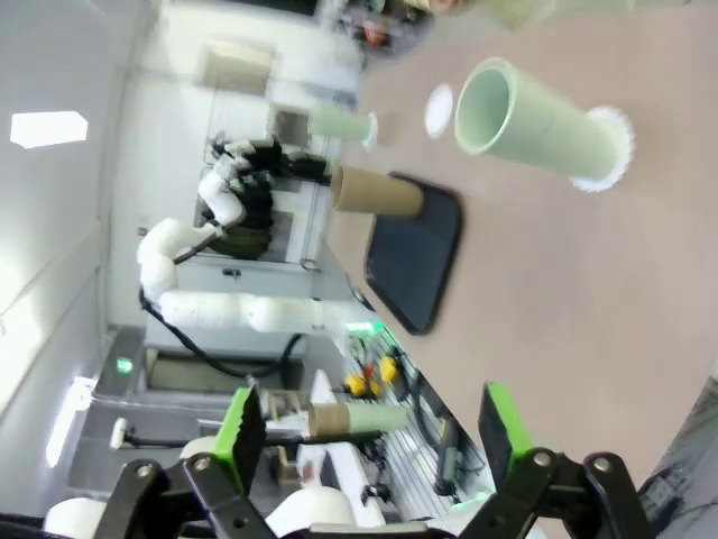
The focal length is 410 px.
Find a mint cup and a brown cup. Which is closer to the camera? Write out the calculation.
Mint cup: pixel (512, 118), depth ~ 29.4 cm
Brown cup: pixel (360, 191), depth ~ 69.5 cm
Depths: 29.4 < 69.5
Closer: mint cup
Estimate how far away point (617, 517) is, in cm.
7.1
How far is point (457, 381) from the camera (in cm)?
59.4
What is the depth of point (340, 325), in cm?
121.0
